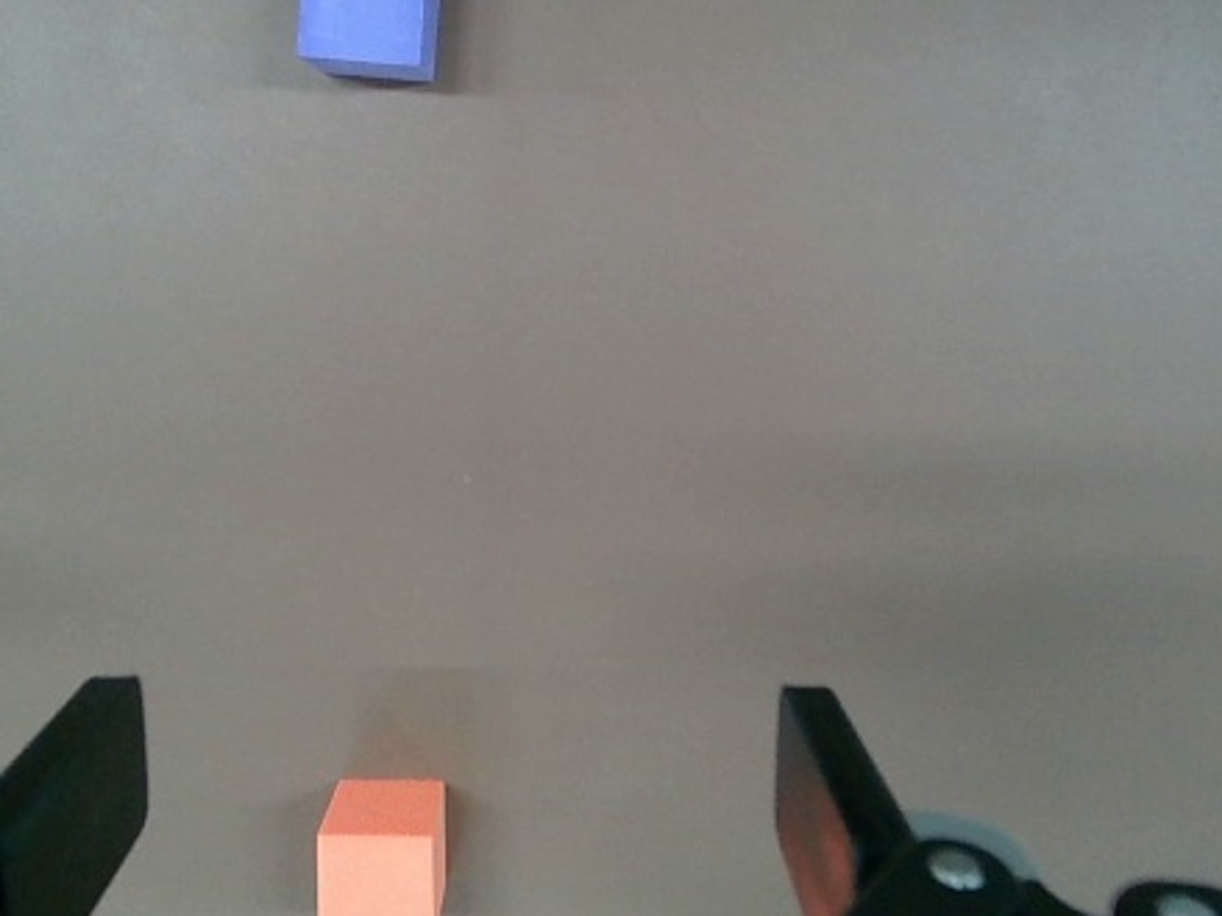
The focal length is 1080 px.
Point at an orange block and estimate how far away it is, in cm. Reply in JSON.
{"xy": [382, 836], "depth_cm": 55.5}
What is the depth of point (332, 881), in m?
0.552
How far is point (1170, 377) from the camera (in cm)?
58.7
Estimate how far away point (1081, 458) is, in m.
0.591
